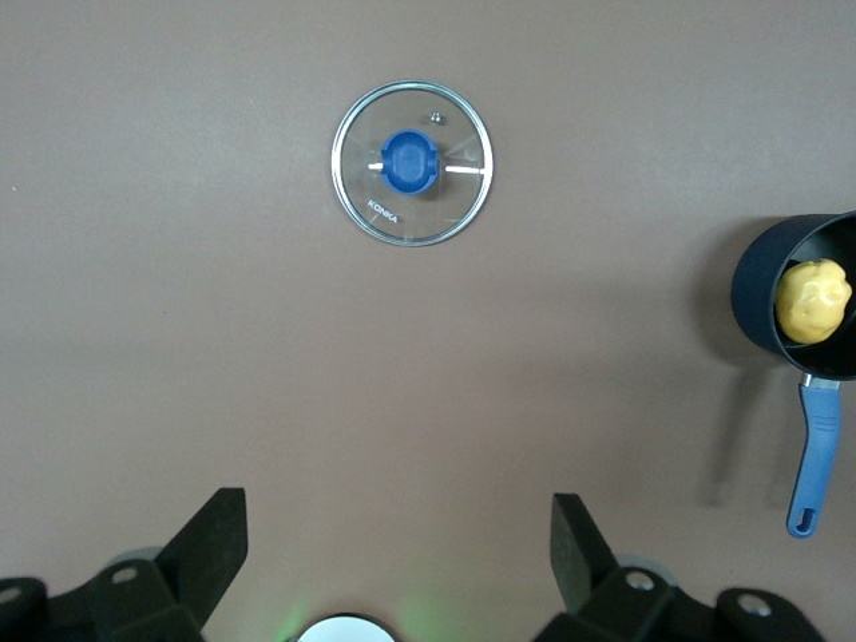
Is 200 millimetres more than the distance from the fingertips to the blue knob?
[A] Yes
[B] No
B
